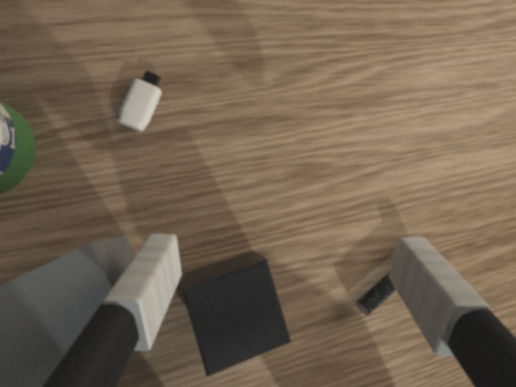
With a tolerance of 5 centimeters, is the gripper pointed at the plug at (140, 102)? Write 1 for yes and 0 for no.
0
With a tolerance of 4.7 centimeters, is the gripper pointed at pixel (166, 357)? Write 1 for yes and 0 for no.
0
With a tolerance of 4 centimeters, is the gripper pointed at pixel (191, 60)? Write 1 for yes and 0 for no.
0
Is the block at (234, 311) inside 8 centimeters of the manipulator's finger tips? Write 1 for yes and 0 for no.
1
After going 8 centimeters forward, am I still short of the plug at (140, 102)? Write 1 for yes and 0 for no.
0
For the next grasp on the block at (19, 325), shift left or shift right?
Left
